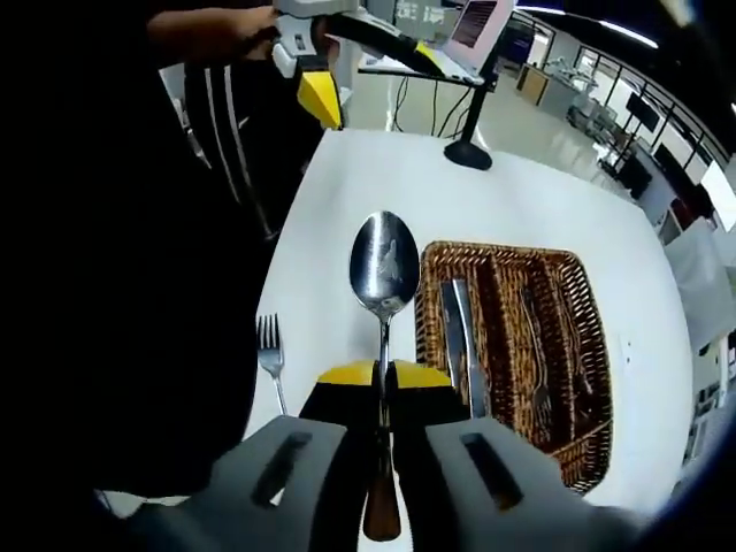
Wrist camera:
Estimate the distance from the camera to the spoon at <384, 276>. Roughly is fine.
Answer: Looks like 14 cm.
What's the spatial distance between the spoon at <384, 276> and the fork at <271, 351>? Roughly is fine.
Answer: Best guess: 17 cm.
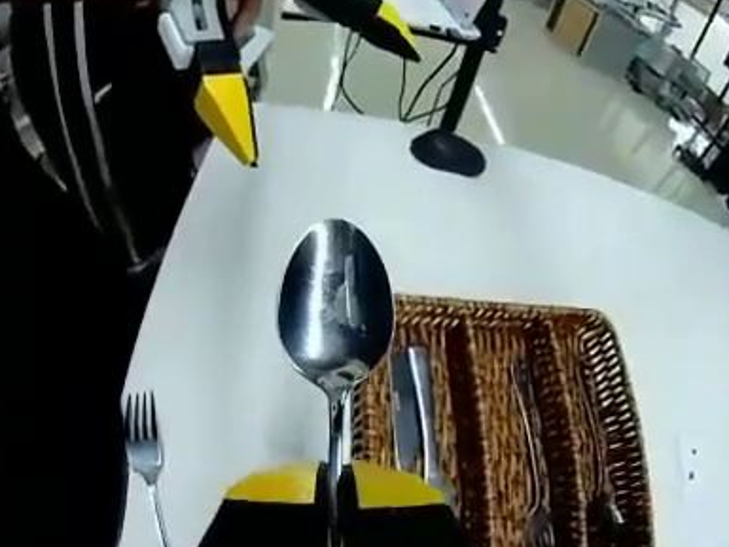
Estimate the distance from the camera to the stand at <449, 154>. Roughly is fine.
Answer: Looks like 50 cm.
What's the spatial distance between the spoon at <336, 301> and the stand at <449, 154>? Roughly is fine.
Answer: Best guess: 41 cm.
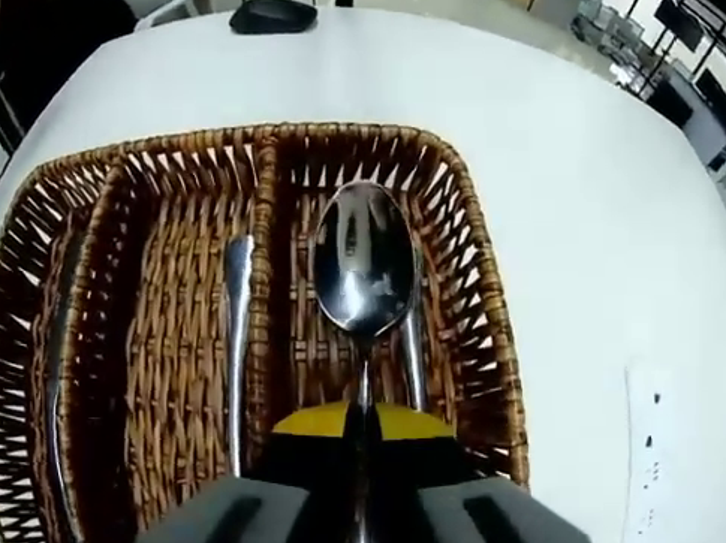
Estimate the distance from the camera to the spot at pixel <165, 87>. Roughly is fine.
Answer: Looks like 21 cm.
What's the spatial distance between the spot at pixel <424, 162> and the spot at pixel <243, 406>? Roughly is fine.
Answer: Best guess: 14 cm.
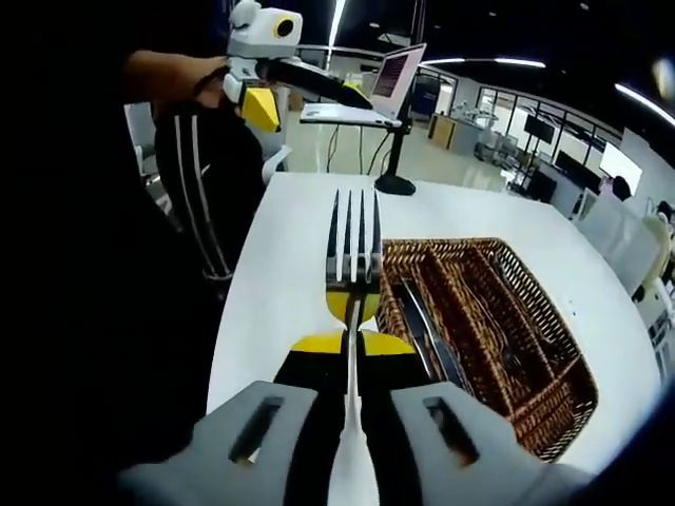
Estimate the distance from the camera to the spot at pixel <319, 213>. Roughly is fine.
Answer: Looks like 42 cm.
What's the spatial distance between the spot at pixel <255, 291> and the spot at pixel <484, 85>? Roughly is fine.
Answer: Best guess: 731 cm.
